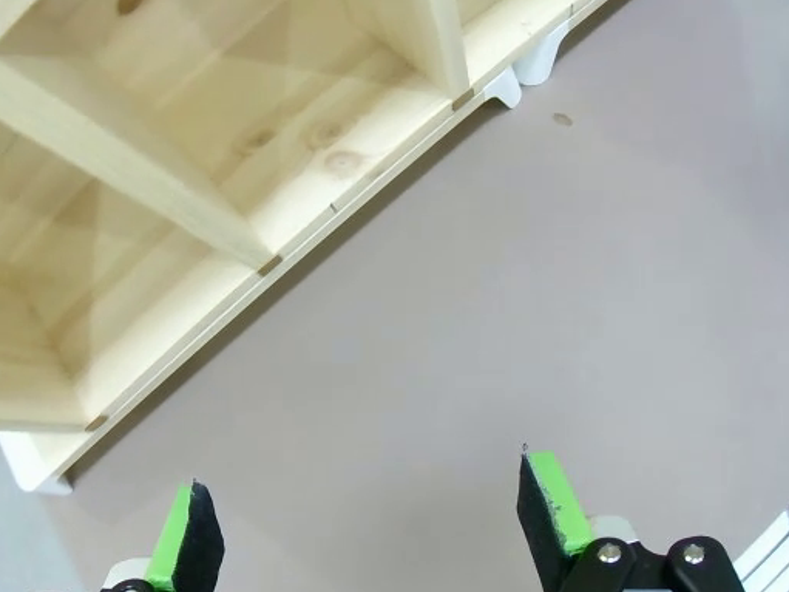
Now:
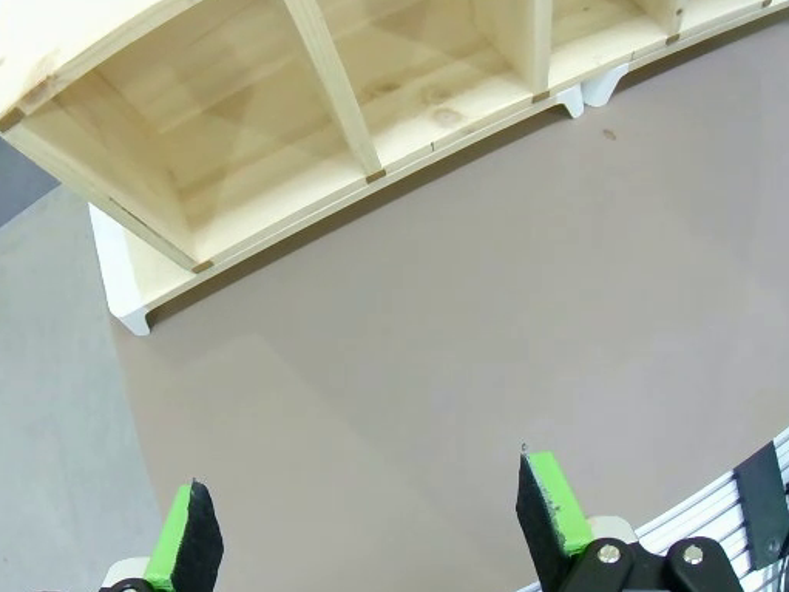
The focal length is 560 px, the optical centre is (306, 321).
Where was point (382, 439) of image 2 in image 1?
[358, 580]
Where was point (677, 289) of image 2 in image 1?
[688, 311]
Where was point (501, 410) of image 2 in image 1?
[494, 520]
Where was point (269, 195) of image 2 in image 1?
[146, 321]
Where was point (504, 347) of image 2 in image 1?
[482, 441]
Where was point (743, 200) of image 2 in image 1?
[746, 165]
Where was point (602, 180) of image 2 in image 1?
[566, 184]
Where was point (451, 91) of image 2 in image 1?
[342, 124]
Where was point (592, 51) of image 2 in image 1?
[517, 18]
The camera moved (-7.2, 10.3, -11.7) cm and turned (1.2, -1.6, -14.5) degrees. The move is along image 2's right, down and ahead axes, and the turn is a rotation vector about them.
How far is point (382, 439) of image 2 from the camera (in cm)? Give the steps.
Match in image 1: (358, 580)
Lens distortion: too large to triangulate
Depth ≈ 51.2 cm
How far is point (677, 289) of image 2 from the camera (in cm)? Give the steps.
Match in image 1: (688, 311)
Lens distortion: too large to triangulate
Depth ≈ 45.7 cm
